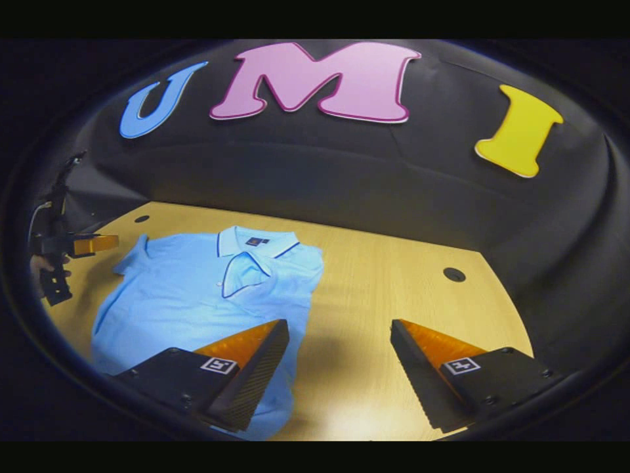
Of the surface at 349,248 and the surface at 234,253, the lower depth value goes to the surface at 234,253.
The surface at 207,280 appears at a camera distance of 0.31 m.
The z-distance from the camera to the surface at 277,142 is 0.36 m.
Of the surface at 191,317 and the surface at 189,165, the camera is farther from the surface at 189,165.
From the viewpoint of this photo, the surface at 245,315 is 0.26 m away.
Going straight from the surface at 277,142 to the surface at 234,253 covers 0.27 m.
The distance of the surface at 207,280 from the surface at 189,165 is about 0.39 m.
